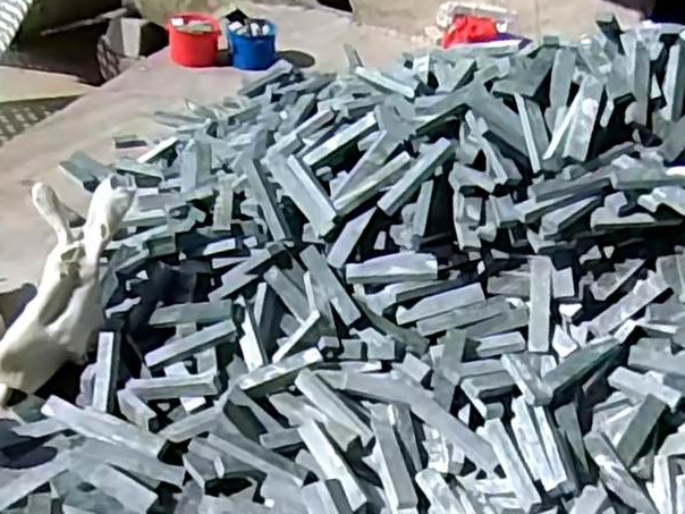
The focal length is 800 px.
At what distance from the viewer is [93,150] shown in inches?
30.07

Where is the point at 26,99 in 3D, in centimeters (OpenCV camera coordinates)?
(-65.6, -32.8, 164.7)

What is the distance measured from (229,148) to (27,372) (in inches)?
11.51

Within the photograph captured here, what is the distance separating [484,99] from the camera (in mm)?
530

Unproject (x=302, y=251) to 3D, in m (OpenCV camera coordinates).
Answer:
(-0.029, -0.004, 0.565)

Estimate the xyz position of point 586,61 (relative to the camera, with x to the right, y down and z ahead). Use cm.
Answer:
(16.4, -13.1, 53.6)

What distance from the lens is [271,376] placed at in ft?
1.69

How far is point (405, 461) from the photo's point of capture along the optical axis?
19.76 inches

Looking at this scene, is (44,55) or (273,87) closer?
(273,87)

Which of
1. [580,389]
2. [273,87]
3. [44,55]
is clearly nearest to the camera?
[580,389]

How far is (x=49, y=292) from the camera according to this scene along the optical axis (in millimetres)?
505

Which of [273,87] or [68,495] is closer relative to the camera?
[68,495]

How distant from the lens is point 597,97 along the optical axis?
20.27 inches

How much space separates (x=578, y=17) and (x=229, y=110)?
474 millimetres

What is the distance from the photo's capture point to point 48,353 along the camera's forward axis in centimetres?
50.9

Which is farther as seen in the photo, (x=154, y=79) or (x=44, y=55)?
(x=44, y=55)

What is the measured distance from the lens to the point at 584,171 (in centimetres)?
51.0

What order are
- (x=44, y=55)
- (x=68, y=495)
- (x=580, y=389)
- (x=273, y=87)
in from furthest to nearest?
(x=44, y=55)
(x=273, y=87)
(x=580, y=389)
(x=68, y=495)

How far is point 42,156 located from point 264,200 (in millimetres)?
291

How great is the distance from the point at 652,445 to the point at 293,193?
0.954ft

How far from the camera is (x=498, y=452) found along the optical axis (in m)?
0.49

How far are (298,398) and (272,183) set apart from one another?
15.6 centimetres

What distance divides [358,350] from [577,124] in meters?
0.21
